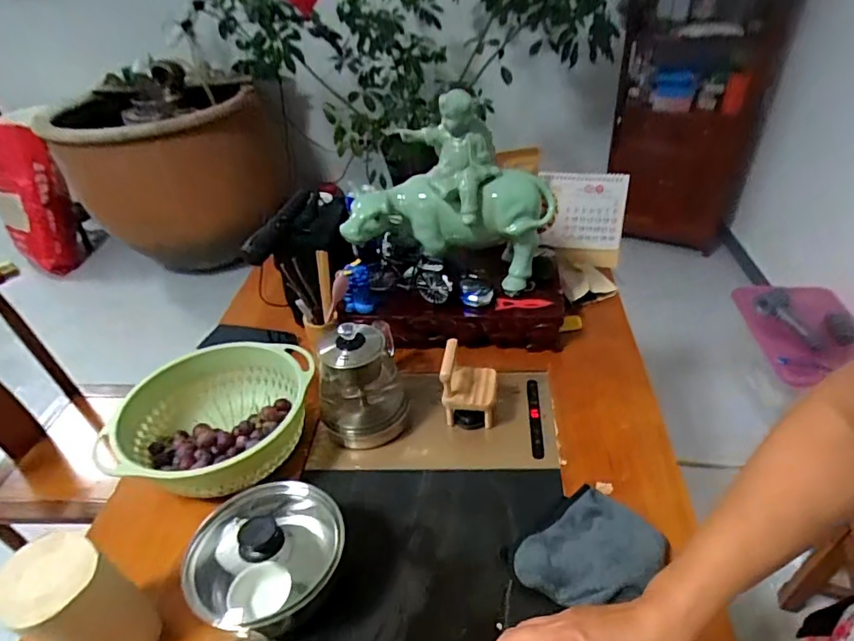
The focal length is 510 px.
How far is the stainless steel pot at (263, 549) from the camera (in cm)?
57.4
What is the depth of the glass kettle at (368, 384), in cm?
76.2
